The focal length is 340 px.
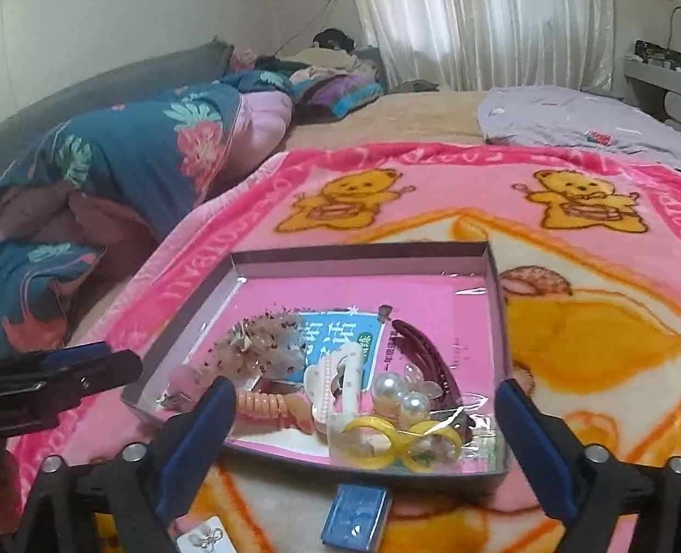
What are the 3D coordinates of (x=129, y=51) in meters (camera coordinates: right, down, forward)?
(-1.182, -1.242, 1.258)

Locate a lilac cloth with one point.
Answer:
[588, 123]

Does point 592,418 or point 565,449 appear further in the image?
point 592,418

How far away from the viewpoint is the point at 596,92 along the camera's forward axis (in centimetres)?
166.6

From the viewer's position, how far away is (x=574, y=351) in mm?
218

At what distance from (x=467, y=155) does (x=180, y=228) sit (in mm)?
539

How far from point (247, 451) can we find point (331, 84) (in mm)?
1391

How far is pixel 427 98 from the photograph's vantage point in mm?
1257

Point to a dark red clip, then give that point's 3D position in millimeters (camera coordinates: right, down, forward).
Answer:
(424, 353), at (58, 54, 227)

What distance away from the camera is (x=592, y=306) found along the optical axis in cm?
24.4

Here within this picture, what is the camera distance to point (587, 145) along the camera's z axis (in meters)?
0.54

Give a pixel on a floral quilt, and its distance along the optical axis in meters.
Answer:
[138,161], 0.480 meters

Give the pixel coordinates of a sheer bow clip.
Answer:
(265, 348)

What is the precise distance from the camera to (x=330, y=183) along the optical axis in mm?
608

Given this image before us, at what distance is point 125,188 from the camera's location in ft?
1.55

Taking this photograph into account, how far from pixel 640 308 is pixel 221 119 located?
748mm

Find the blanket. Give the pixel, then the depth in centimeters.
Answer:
[643,359], 18.3 centimeters

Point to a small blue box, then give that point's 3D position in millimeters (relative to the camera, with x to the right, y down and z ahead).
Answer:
[356,523], at (6, 133, 146)

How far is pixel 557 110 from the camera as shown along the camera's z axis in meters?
0.85

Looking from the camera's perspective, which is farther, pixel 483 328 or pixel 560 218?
pixel 560 218

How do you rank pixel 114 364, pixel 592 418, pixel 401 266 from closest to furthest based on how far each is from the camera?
pixel 114 364
pixel 592 418
pixel 401 266

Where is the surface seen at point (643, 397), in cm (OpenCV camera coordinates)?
(22.4, 8.8, 16.0)

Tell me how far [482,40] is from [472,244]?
247.8 cm
